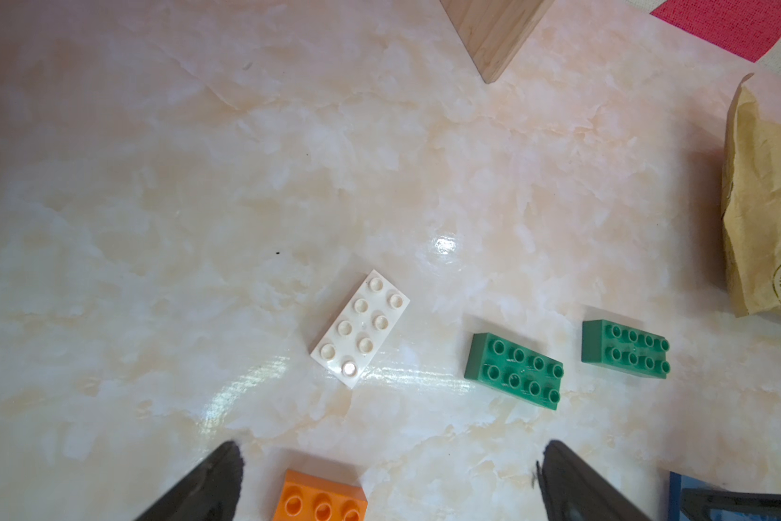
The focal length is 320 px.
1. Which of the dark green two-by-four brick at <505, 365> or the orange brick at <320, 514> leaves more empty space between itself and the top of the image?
The orange brick.
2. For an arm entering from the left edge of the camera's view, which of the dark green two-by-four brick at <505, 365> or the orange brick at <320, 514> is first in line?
The orange brick.
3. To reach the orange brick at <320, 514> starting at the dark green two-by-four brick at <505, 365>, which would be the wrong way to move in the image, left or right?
Right.
